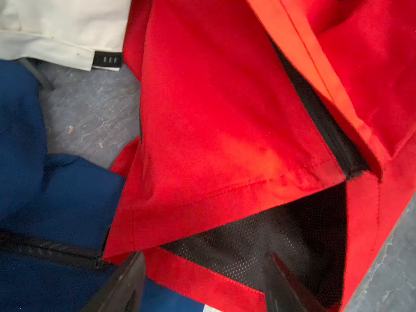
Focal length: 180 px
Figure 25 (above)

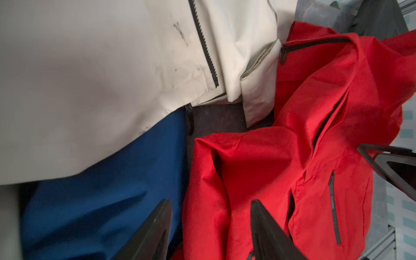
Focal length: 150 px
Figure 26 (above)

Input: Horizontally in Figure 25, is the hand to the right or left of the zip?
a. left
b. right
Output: b.
